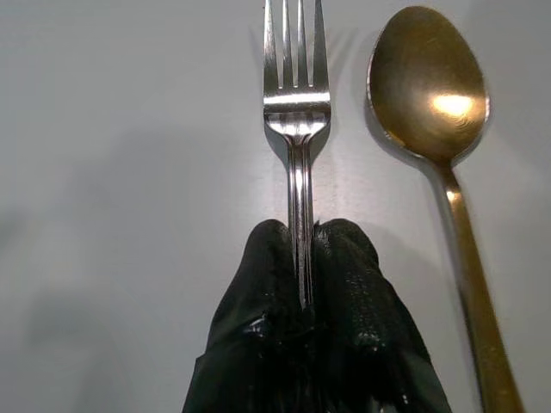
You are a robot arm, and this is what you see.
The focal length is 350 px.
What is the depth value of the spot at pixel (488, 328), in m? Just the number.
0.091
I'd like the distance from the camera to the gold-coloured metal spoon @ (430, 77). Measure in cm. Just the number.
10.9
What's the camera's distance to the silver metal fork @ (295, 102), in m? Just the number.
0.113
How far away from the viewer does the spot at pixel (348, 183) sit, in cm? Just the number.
11.6
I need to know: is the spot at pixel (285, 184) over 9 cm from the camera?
yep
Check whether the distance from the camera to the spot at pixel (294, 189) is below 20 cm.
yep
